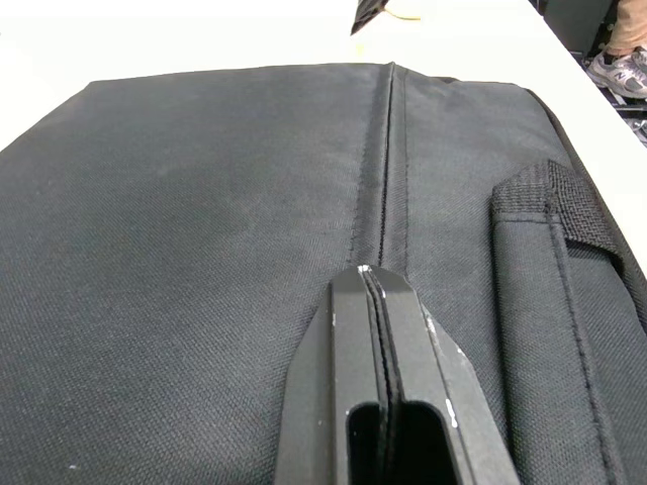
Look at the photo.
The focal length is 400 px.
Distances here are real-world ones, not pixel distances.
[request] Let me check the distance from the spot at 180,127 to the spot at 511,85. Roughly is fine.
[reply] As the crow flies, the spot at 180,127 to the spot at 511,85 is 18 centimeters.
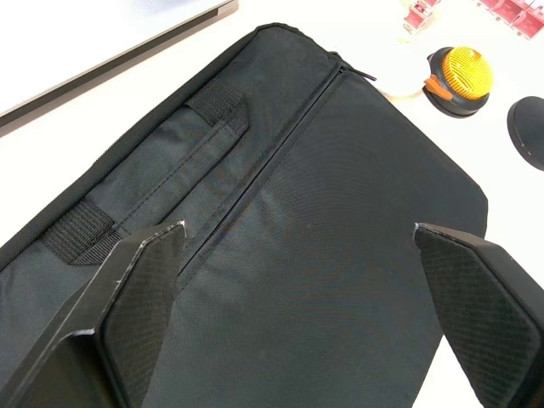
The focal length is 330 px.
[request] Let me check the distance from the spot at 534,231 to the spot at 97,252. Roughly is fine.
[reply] As the crow flies, the spot at 534,231 to the spot at 97,252 is 44 centimeters.
